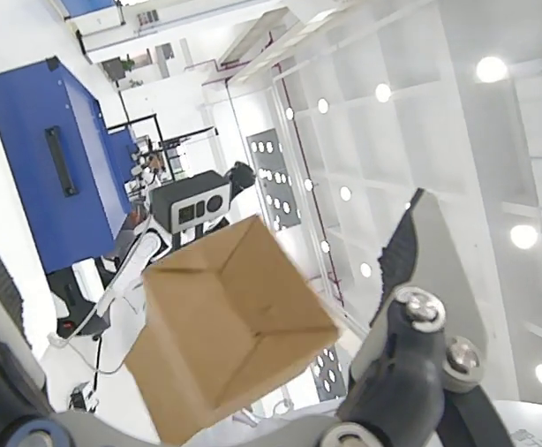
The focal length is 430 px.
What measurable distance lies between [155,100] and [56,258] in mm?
6136

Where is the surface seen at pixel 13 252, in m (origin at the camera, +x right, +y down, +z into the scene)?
(-0.396, 0.049, 0.603)

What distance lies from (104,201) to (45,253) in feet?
0.523

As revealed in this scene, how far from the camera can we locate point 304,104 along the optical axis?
7.248 m

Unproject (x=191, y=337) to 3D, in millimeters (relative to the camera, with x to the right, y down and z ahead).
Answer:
(-44, 64, 240)

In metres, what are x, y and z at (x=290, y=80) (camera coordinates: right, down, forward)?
(0.358, -2.439, 7.219)

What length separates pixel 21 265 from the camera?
24.37 inches

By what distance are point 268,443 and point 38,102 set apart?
2.732 feet

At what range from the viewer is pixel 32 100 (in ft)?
2.362

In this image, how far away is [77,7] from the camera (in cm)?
524.5

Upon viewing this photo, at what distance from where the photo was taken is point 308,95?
7090 mm

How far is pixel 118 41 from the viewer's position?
5.403 meters

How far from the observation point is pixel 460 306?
97 millimetres

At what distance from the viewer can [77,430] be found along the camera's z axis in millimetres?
62

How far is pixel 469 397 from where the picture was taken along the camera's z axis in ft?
0.290
